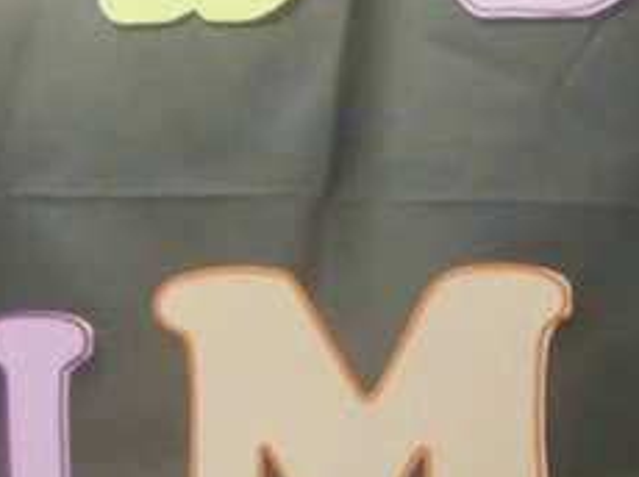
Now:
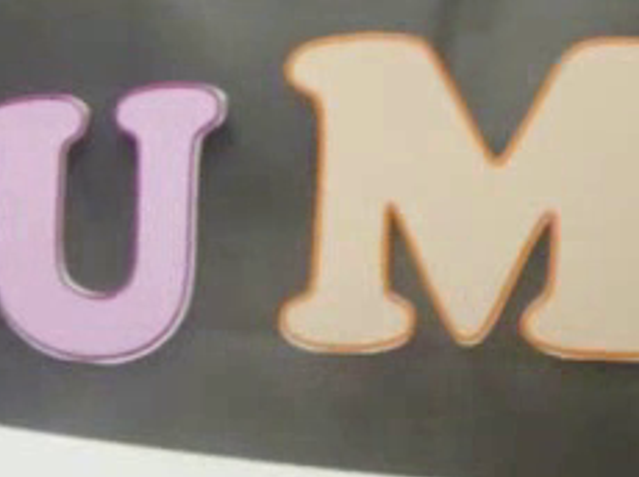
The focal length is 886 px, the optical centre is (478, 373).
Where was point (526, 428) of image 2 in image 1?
out of view
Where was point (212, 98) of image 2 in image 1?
[78, 329]
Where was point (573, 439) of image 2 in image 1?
out of view
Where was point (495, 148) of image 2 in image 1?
[365, 385]
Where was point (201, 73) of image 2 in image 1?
[66, 301]
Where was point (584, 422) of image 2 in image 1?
out of view
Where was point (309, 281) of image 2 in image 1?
out of view
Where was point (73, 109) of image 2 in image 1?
out of view
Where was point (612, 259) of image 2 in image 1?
out of view
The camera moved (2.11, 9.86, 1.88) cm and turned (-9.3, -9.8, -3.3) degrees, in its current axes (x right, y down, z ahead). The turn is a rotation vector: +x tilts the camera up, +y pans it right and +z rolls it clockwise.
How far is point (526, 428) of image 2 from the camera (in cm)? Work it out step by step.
Match in image 1: out of view, so can't triangulate
Depth ≈ 76.3 cm
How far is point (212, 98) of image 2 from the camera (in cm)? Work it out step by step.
Match in image 1: (78, 329)
Lens distortion: too large to triangulate
Depth ≈ 75.9 cm
